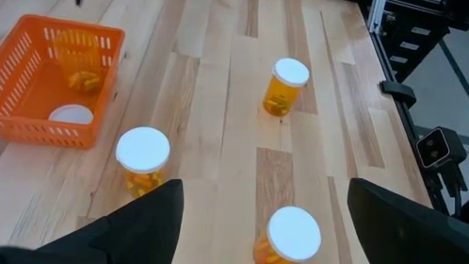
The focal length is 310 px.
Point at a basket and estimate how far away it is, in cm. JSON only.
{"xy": [20, 89], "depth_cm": 33.5}
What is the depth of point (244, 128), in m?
0.39
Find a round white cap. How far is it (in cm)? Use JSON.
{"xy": [290, 71], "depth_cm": 37.6}
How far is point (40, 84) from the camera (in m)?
0.36
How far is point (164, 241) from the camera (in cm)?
8.7
